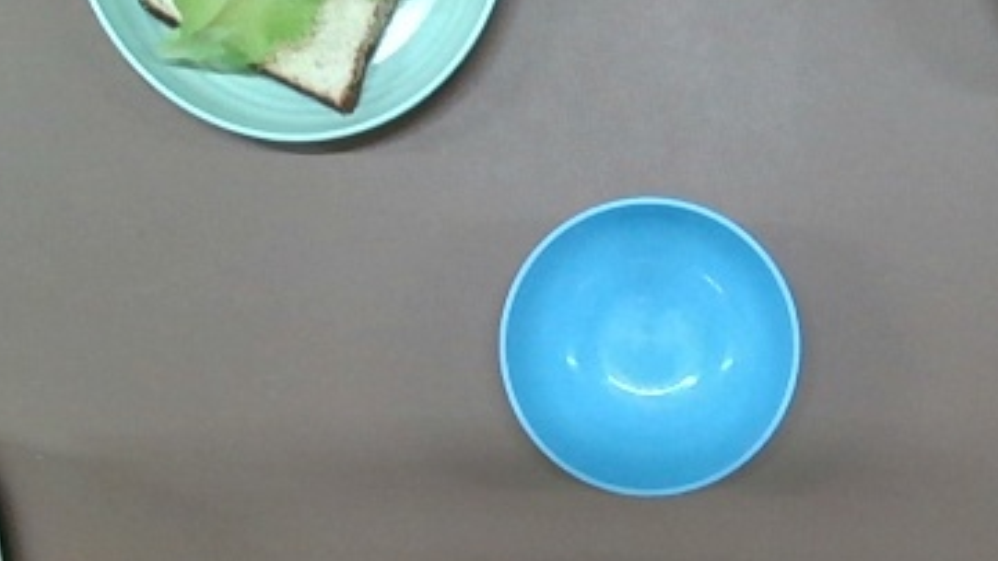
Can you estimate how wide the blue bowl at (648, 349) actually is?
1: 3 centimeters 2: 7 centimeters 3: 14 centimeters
3

